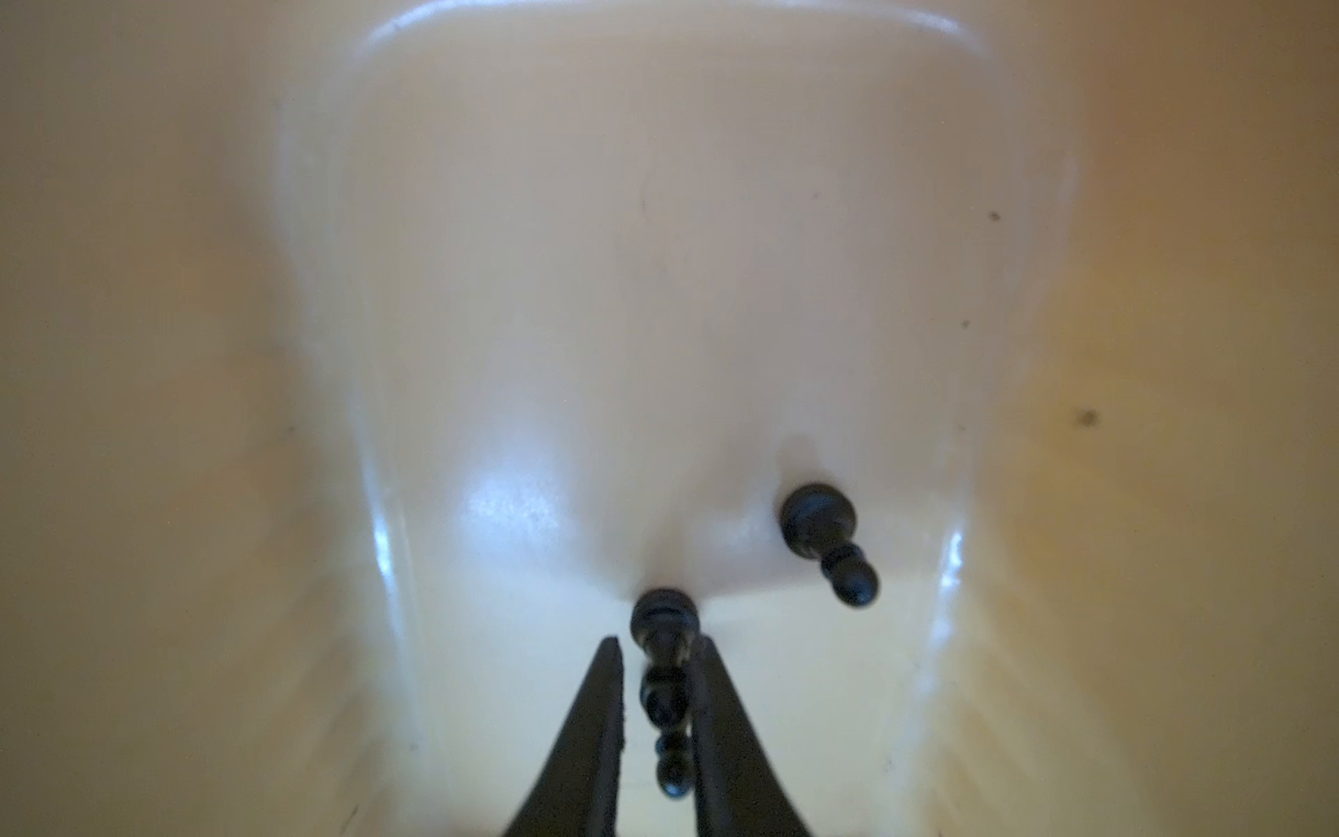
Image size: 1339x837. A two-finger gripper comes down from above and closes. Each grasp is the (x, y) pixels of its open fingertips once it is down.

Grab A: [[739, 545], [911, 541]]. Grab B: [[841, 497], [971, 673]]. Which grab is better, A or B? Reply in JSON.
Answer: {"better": "A", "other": "blocked"}

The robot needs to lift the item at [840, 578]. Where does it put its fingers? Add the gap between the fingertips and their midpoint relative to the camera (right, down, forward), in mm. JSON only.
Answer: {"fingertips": [[734, 452], [897, 597]], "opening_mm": 50, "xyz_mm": [35, 26, 97]}

